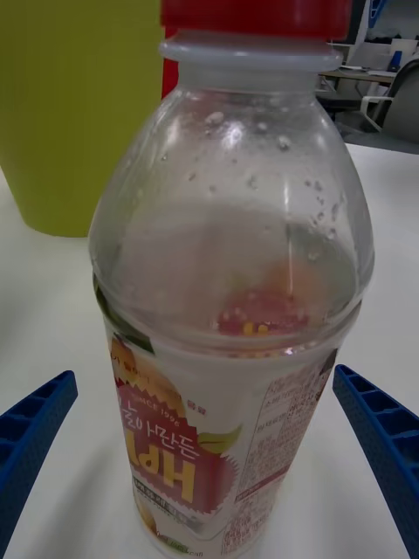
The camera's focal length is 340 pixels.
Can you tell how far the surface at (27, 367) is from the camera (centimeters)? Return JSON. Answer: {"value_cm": 22.7}
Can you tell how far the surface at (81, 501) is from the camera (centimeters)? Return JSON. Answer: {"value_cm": 16.6}
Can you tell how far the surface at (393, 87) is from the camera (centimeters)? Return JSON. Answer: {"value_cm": 234.2}
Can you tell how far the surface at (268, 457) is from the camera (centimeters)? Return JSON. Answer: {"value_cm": 9.9}
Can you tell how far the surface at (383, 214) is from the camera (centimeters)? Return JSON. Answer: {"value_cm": 44.8}
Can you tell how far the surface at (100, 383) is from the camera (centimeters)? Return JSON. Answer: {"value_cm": 22.0}
